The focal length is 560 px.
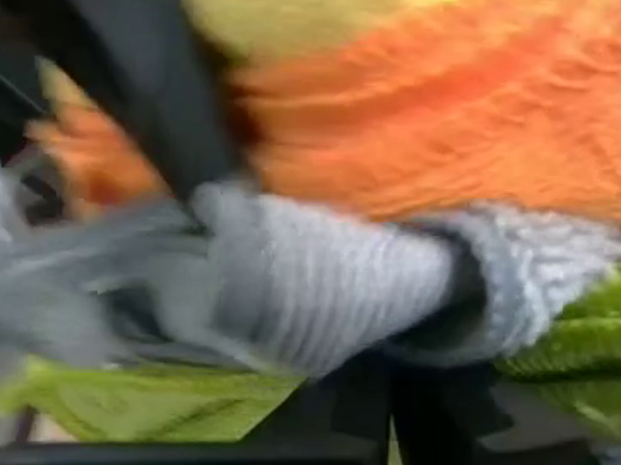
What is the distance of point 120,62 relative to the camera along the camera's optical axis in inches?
3.17

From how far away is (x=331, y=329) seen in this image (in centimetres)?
7.1

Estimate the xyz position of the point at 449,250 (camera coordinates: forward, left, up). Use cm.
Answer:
(7.3, -1.9, -0.2)

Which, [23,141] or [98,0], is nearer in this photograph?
[98,0]

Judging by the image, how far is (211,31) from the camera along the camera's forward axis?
0.082 meters

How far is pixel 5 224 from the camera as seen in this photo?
1.072 ft

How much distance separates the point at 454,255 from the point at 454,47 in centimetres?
2.8

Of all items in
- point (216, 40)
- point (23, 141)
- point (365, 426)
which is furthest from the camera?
point (23, 141)

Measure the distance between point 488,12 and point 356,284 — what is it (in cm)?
4.1

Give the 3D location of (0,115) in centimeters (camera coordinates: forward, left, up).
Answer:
(33.1, 18.1, 6.8)

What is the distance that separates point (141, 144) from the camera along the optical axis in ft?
0.280

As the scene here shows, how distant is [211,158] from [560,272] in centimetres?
5.2

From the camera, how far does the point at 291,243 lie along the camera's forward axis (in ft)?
0.236

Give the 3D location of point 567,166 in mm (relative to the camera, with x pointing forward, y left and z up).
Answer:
(78, -37, 10)

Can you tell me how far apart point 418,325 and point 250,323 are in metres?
0.025

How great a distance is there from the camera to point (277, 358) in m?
0.074

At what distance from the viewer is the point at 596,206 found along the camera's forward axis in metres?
0.079

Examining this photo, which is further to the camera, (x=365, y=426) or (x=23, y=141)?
(x=23, y=141)

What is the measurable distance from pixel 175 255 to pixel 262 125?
2.4 centimetres

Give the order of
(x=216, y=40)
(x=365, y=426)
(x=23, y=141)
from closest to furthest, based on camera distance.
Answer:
(x=365, y=426) → (x=216, y=40) → (x=23, y=141)

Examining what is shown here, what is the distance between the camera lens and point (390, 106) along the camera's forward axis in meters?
0.075
